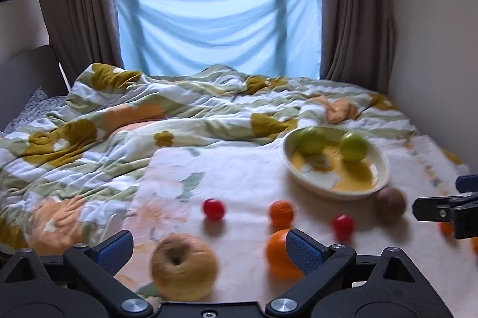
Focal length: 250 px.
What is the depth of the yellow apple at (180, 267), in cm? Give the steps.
True span ~ 6.5 cm
Edge pixels: (149, 267), (218, 267)
Span in the image = 218 - 149 = 69 px
Depth = focal length * true span / span in the image = 250 * 6.5 / 69 = 23.6 cm
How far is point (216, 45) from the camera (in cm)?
139.7
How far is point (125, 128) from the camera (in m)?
0.85
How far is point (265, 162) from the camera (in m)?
0.42
